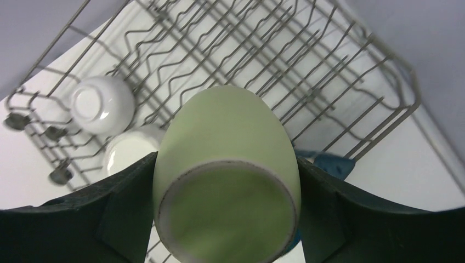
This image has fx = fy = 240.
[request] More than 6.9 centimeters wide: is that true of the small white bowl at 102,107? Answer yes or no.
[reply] Yes.
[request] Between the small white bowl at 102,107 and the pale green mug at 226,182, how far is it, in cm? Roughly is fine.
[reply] 36 centimeters.
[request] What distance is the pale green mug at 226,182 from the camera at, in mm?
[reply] 92 millimeters.
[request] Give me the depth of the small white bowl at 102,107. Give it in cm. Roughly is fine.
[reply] 39 centimeters.
